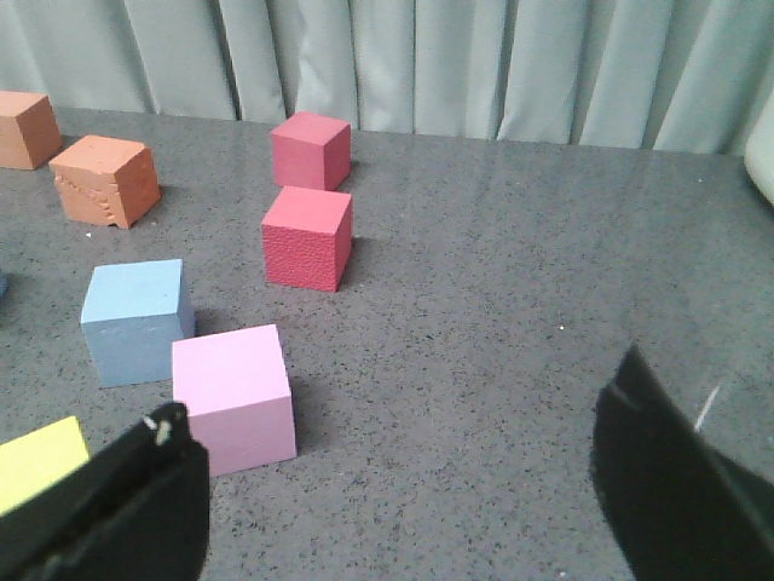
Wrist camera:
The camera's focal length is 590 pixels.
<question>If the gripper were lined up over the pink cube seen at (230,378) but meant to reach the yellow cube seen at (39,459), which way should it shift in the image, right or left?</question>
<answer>left</answer>
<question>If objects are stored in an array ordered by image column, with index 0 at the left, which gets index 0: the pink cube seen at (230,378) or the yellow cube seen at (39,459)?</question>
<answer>the yellow cube</answer>
